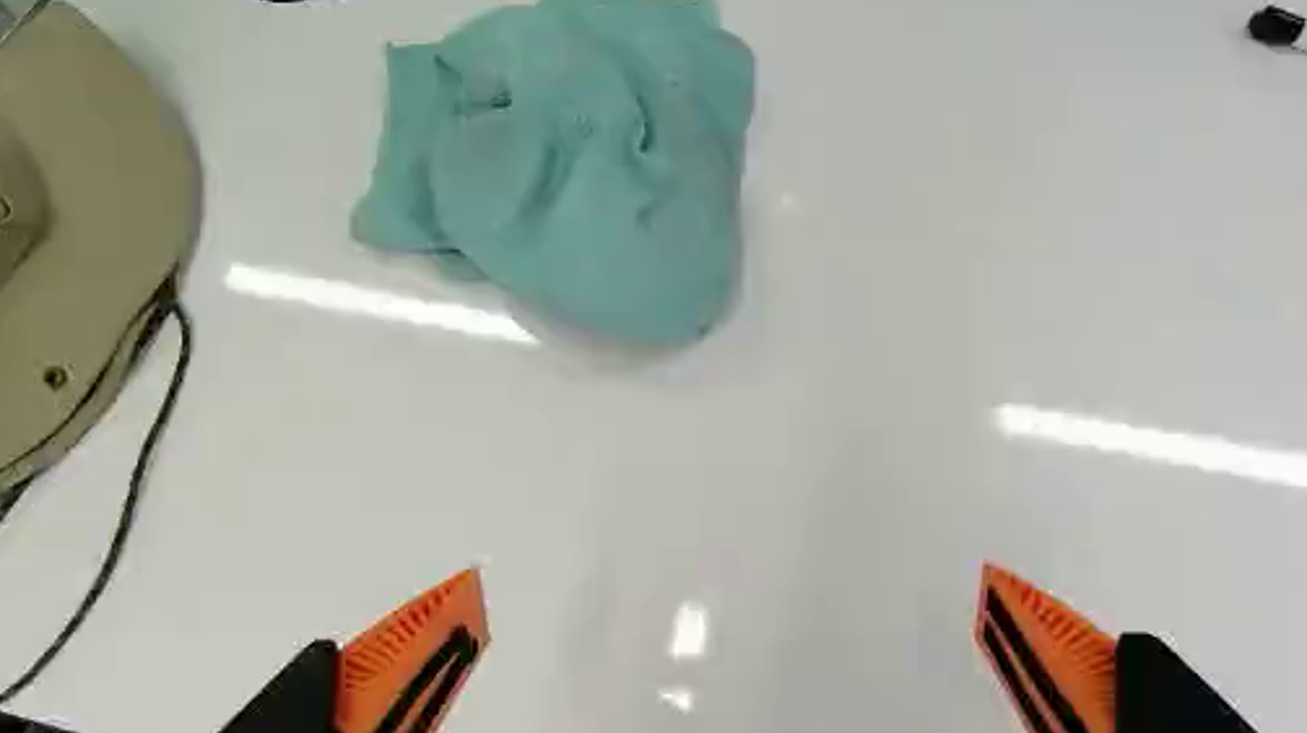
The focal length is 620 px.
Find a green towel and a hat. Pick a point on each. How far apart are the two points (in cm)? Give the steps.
Green towel: at (562, 139), depth: about 31.5 cm
Hat: at (32, 196), depth: about 33.4 cm
Gap across the image: about 30.7 cm
Depth gap = 33.4 - 31.5 = 1.9 cm
Straight-line distance = sqrt(gap across the image^2 + depth gap^2) = sqrt(30.7^2 + 1.9^2) = 30.8 cm
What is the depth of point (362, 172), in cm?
37.3
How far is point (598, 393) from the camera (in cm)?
32.7
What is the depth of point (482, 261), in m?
0.317
